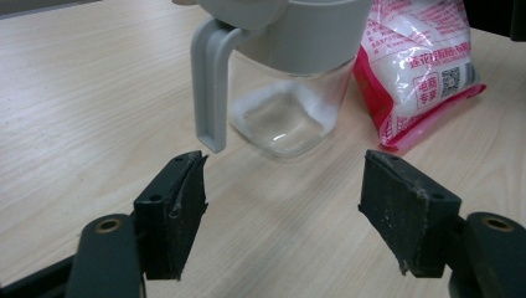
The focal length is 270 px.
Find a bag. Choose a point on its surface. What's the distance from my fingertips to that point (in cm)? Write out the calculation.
Where the fingertips would meet: at (285, 166), depth: about 11.4 cm
Bag: at (421, 61), depth: about 20.7 cm
Forward = object depth - fingertip depth = 20.7 - 11.4 = 9.3 cm
Right of the fingertips: about 11.3 cm
Down from the fingertips: about -7.5 cm
Total distance = sqrt(forward^2 + right^2 + down^2) = sqrt(9.3^2 + 11.3^2 + (-7.5)^2) = 16.4 cm
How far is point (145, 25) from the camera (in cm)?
35.6
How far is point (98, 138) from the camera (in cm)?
19.9
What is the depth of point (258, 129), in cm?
18.5
